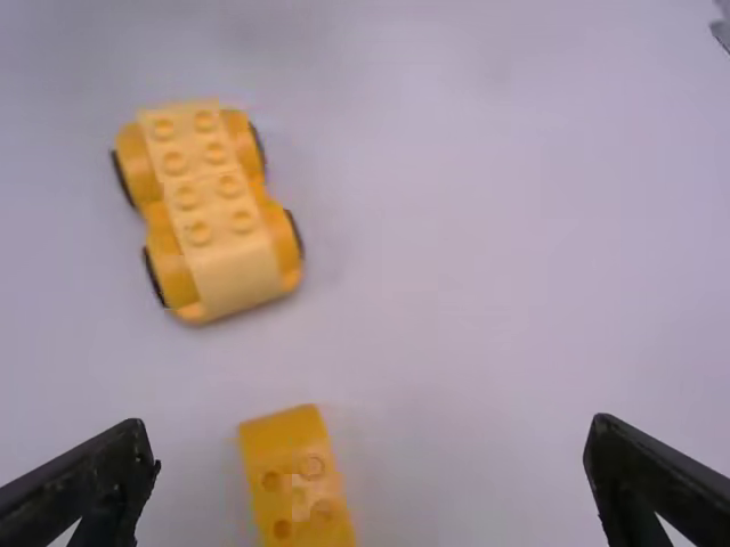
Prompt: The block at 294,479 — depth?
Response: 6.1 inches.

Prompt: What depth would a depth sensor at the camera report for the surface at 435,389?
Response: 8.0 inches.

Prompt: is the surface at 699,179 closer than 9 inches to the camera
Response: No.

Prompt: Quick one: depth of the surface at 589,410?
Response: 8.5 inches.

